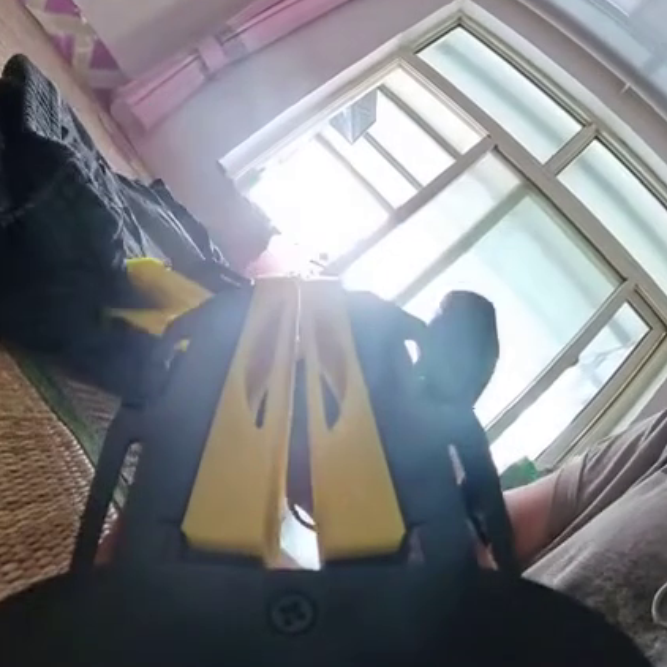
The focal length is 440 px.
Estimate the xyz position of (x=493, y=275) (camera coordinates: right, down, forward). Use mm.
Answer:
(1174, -397, 3112)

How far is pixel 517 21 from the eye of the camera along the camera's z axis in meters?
2.999

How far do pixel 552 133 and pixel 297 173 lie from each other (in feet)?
7.046

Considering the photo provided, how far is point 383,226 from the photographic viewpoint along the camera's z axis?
310.2cm

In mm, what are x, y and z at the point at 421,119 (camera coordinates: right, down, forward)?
(744, -1728, 3322)

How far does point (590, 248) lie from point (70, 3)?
4.187 m

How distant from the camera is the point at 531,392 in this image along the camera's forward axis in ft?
9.719

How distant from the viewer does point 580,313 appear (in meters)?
3.046

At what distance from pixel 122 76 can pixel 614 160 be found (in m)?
4.169

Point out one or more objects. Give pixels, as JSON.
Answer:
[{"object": "black jeans", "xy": [48, 218]}, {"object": "bright window", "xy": [492, 242]}]

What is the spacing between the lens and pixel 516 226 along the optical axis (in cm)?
313.5

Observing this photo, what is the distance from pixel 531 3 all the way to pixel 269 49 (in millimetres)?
2289

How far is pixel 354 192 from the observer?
10.640ft

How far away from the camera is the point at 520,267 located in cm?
310.6

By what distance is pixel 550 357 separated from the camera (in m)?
3.028
